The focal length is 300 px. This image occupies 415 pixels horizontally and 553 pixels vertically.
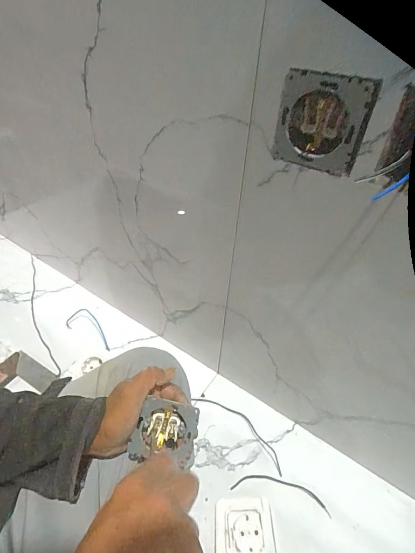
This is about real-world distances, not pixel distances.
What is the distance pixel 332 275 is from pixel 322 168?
0.390 feet

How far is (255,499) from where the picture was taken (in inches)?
17.64

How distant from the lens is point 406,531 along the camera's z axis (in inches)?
17.23

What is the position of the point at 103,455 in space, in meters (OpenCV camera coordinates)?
(-0.120, 0.206, 0.349)

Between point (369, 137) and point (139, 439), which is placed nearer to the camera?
point (369, 137)

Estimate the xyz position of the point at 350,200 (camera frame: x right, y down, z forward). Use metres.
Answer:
(0.132, -0.071, 0.280)

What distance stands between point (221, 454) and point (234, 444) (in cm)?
2.8

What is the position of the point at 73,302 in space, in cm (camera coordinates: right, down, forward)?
(-32.3, 6.2, 72.7)

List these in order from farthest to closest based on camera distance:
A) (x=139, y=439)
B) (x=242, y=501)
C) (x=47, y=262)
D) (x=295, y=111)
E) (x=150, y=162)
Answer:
1. (x=47, y=262)
2. (x=242, y=501)
3. (x=150, y=162)
4. (x=139, y=439)
5. (x=295, y=111)

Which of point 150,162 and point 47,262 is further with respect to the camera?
point 47,262

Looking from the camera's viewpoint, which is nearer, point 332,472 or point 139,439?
point 139,439

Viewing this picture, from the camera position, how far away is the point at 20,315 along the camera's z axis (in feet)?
2.313

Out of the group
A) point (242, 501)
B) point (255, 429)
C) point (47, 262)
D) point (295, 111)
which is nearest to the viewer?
point (295, 111)

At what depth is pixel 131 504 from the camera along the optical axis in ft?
0.692

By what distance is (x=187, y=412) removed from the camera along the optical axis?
1.162ft

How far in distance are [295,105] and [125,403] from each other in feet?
1.114

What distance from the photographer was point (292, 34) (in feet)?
0.965

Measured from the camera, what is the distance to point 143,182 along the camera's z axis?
1.407 feet

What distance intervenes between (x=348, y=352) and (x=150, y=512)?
0.559m

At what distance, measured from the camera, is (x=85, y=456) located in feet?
1.097

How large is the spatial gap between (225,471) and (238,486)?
2.8 cm

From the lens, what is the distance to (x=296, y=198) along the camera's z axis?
1.016 ft

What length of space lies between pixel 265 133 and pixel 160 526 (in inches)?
12.77
